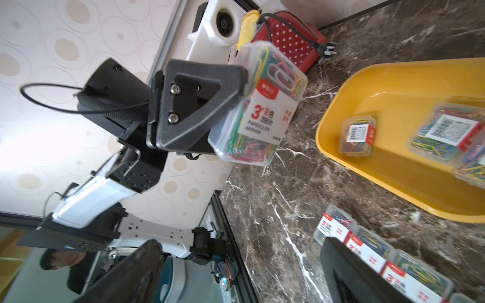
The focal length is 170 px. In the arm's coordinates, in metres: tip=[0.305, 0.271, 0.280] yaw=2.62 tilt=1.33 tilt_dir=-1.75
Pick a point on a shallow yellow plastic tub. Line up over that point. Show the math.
Shallow yellow plastic tub: at (393, 92)
Going straight down, the gripper lands at: (406, 277)
Error right in the picture ≈ 0.105 m (as if seen from straight overhead; perspective puts the point's pixel left of the landing spot)
Error up in the picture ≈ 0.248 m
Picture right, in the arm's axes = (cos(yaw), sin(yaw)) = (cos(2.62), sin(2.62)) = (-0.867, 0.498)
Picture up, in the arm's axes = (-sin(yaw), cos(yaw)) = (-0.498, -0.867)
Move = error right × picture right + error up × picture up = 0.105 × (-0.867, 0.498) + 0.248 × (-0.498, -0.867) = (-0.215, -0.163) m
New position = tip + move = (0.305, 0.271) + (-0.215, -0.163) = (0.090, 0.108) m
Distance to move = √((-0.215)² + (-0.163)²) = 0.270 m
Lined up already (within 0.02 m)? 0.270 ≥ 0.02, so no
